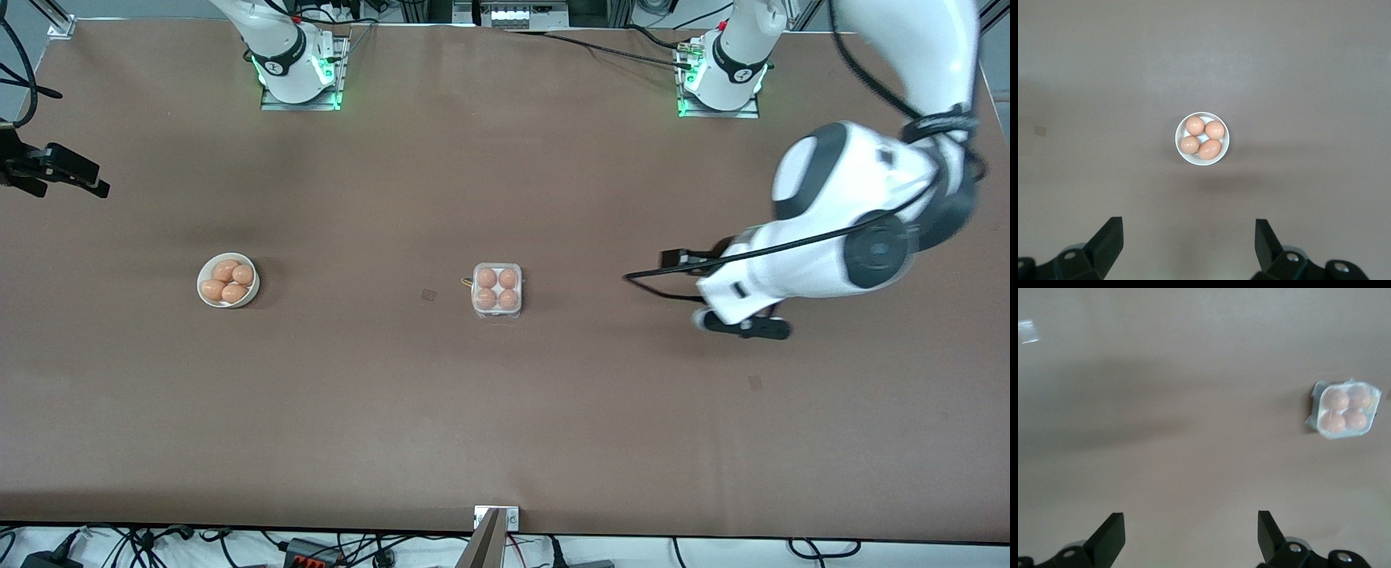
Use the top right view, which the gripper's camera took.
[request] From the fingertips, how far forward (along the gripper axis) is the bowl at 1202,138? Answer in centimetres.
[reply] about 36.0 centimetres
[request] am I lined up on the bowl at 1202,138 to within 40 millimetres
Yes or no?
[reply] yes
